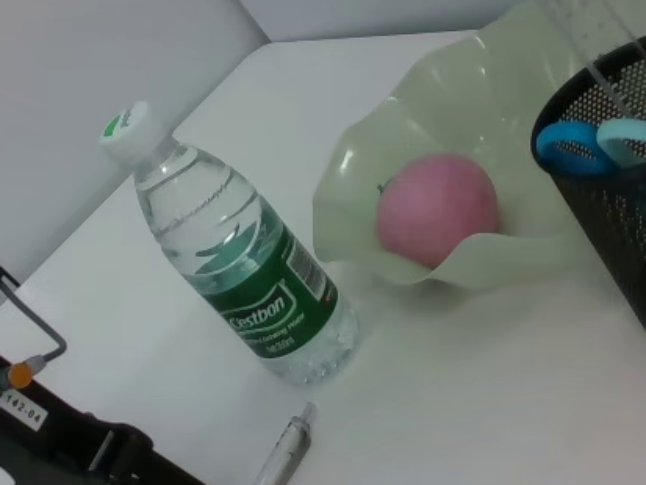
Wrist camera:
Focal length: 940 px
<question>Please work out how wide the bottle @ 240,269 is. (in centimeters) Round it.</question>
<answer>6 centimeters.</answer>
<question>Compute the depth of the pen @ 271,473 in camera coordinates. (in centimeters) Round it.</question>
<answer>48 centimeters.</answer>
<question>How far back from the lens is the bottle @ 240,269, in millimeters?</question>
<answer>480 millimeters.</answer>
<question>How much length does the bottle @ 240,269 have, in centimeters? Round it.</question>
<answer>18 centimeters.</answer>
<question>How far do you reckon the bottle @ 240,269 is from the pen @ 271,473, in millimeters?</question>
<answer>104 millimeters.</answer>
